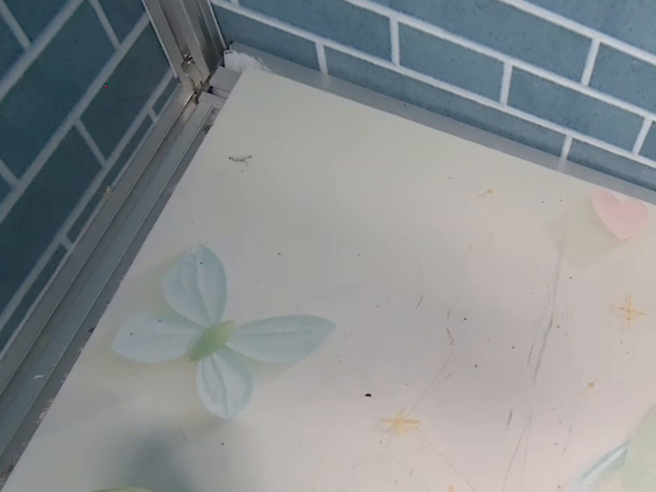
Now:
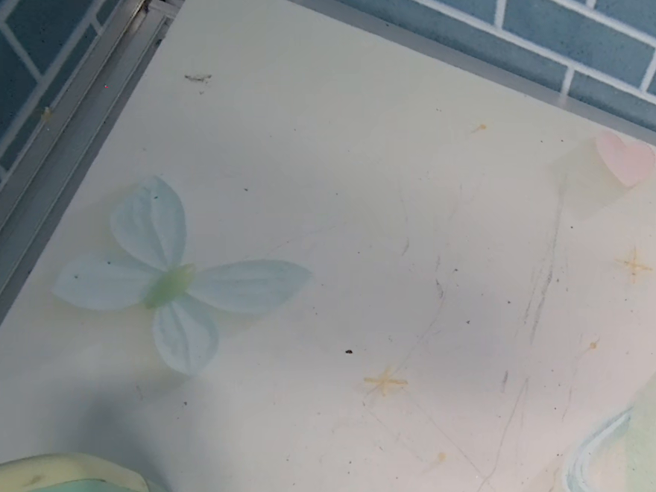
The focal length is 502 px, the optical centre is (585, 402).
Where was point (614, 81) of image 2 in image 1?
[609, 146]
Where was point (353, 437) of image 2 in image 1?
[371, 473]
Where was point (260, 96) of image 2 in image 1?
[293, 171]
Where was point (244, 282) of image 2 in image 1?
[276, 335]
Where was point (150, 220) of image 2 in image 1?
[196, 282]
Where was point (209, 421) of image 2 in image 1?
[243, 460]
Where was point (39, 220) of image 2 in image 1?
[101, 285]
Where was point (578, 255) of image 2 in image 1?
[577, 302]
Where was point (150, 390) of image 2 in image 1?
[192, 433]
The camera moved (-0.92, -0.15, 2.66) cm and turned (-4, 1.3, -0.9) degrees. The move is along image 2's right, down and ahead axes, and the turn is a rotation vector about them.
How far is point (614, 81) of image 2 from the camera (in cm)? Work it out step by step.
In image 1: (609, 146)
Lens distortion: small, but non-square pixels can throw off triangulation
Depth by eye ≈ 42.3 cm
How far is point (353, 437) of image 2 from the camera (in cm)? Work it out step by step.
In image 1: (371, 473)
Lens distortion: small
Without the rotation = (371, 473) rotated by (4, -1.3, 0.9) degrees = (358, 435)
Disparity in x = 358 - 353 = 5 px, too small to triangulate
Depth by eye ≈ 28.5 cm
